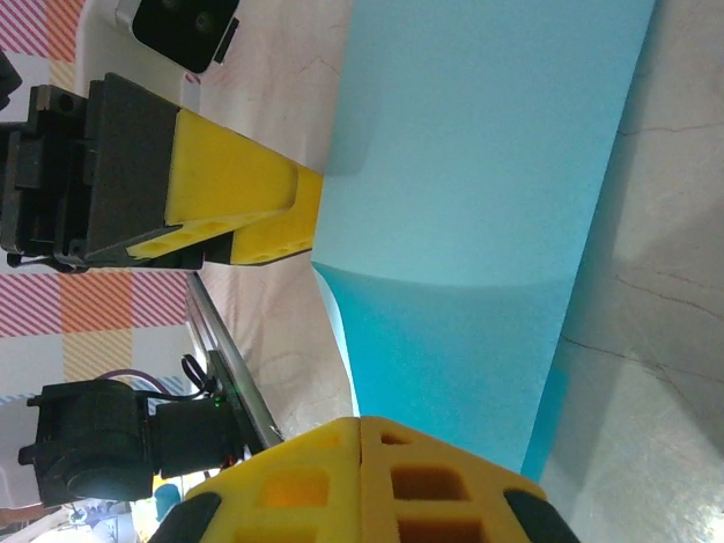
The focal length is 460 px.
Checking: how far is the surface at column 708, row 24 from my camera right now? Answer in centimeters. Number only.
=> 8.7
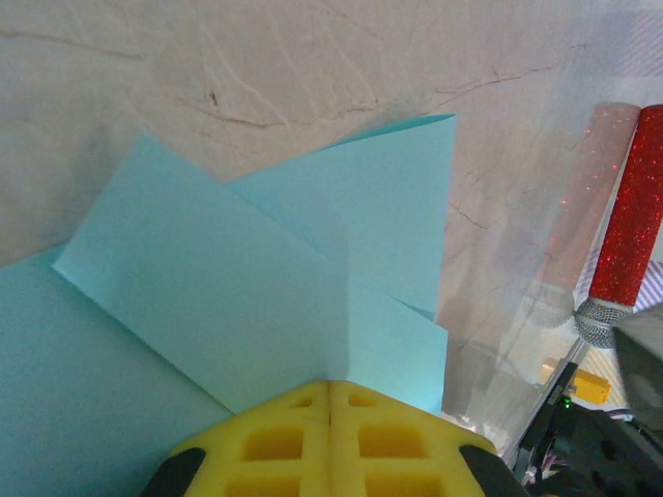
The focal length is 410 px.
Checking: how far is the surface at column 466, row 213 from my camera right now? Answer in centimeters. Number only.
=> 13.0
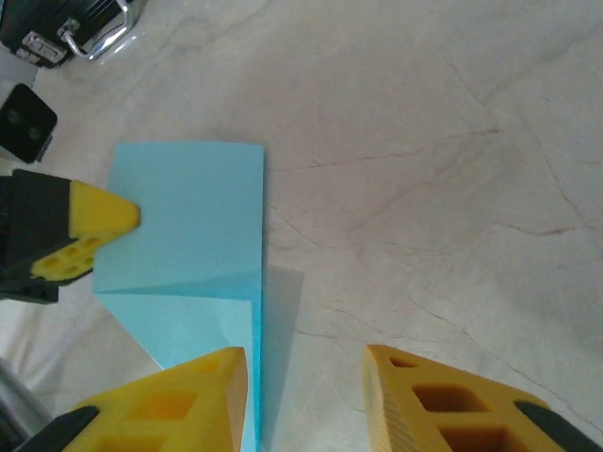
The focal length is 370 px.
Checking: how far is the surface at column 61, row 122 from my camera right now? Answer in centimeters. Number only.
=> 44.7
